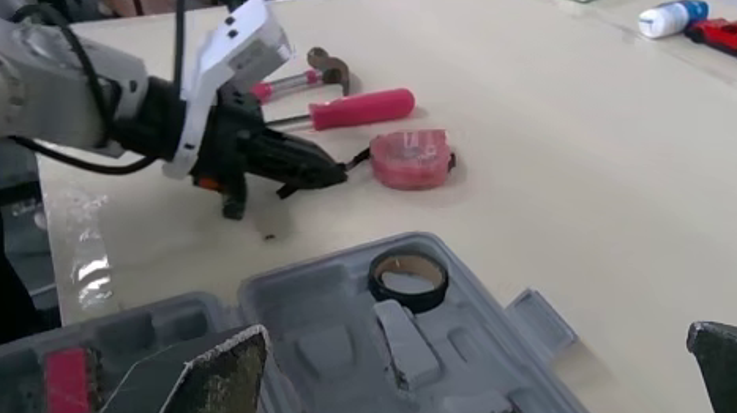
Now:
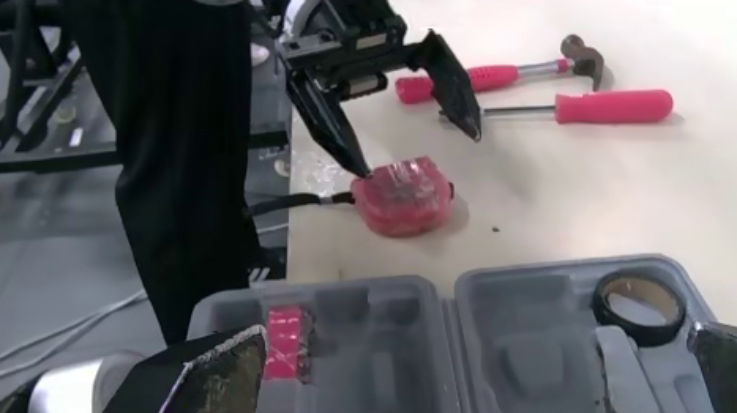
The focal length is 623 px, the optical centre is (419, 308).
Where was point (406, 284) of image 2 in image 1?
[189, 301]
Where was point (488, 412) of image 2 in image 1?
[288, 399]
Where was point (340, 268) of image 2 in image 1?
[120, 301]
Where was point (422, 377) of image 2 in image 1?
hidden
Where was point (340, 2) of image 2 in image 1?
moved
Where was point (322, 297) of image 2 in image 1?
[104, 331]
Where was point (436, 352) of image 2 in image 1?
hidden
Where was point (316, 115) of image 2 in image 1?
moved
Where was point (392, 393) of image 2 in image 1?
hidden
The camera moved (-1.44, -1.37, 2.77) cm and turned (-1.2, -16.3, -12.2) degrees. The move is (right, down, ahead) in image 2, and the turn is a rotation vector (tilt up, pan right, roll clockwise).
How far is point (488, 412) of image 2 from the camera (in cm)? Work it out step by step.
In image 1: (288, 399)
Lens distortion: small
Corrected for the turn = (288, 399) rotated by (1.2, 16.3, 12.2) degrees = (452, 373)
Parallax in y = 373 - 412 = -39 px
Pixels from centre = 373 - 308 = 65 px
Depth = (focal length · move down - pixels from centre · move ahead) / parallax = (623 · (-1.37) - 65 · 2.77) / (-39) = (-853.51 - 180.05) / (-39) = -1033.56 / (-39) = 26.5 cm
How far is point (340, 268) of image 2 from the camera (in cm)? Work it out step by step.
In image 1: (120, 301)
Lens distortion: small
Corrected for the turn = (120, 301) rotated by (1.2, 16.3, 12.2) degrees = (324, 249)
Parallax in y = 249 - 268 = -19 px
Pixels from centre = 249 - 308 = -59 px
Depth = (focal length · move down - pixels from centre · move ahead) / parallax = (623 · (-1.37) - (-59) · 2.77) / (-19) = (-853.51 - (-163.43)) / (-19) = -690.08 / (-19) = 36.3 cm
